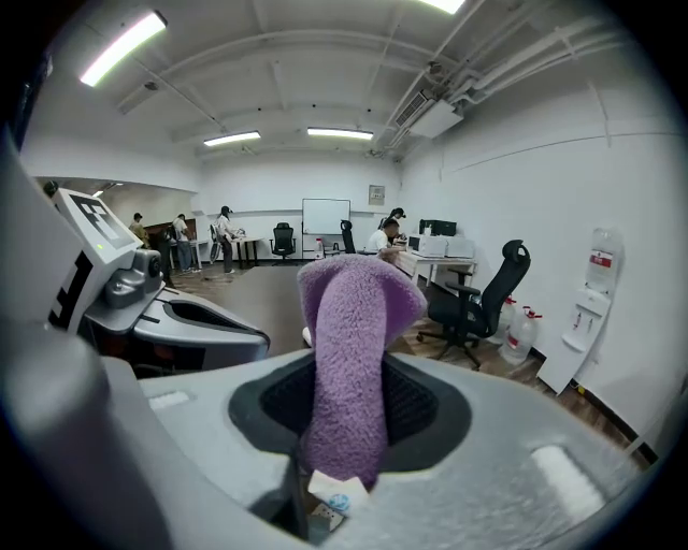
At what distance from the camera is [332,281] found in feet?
0.332

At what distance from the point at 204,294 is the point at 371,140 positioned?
5.020 meters

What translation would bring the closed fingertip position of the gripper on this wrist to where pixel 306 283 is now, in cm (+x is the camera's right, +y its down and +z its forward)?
(-2.1, -4.6, 0.2)

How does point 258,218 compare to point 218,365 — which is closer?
point 218,365

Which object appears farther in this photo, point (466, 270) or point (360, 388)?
point (466, 270)

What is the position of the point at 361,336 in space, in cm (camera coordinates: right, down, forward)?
(0.8, 3.4, 8.4)

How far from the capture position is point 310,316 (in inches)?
4.10

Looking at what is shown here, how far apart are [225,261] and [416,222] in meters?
4.751

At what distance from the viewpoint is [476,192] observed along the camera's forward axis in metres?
1.954

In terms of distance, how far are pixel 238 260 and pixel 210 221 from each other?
1.499 metres

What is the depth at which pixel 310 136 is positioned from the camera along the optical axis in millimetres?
3351

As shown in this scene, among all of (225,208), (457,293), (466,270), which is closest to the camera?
(466,270)

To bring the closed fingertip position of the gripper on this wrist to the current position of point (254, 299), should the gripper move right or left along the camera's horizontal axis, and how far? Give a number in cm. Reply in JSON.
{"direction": "left", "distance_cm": 40.8}

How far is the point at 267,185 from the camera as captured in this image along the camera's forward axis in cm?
390.3

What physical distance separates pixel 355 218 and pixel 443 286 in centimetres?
294.6

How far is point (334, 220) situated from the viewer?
4.231m

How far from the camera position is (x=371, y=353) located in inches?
3.17

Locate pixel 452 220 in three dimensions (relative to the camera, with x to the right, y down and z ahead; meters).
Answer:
(1.865, -0.929, 2.551)

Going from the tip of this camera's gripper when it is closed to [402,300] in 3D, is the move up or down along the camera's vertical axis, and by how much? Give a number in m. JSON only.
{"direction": "up", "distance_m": 0.036}

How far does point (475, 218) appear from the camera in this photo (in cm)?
203.4

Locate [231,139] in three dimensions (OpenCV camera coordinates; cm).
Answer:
(-236.7, -273.7, 234.6)

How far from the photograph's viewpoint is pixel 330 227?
4251 millimetres

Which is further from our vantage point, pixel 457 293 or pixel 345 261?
pixel 457 293

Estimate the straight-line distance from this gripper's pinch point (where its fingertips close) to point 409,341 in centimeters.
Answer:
171.5

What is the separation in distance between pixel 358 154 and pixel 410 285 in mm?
5234

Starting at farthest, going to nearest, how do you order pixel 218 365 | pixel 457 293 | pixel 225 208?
pixel 225 208, pixel 457 293, pixel 218 365

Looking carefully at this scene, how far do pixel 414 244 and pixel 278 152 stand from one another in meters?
4.414
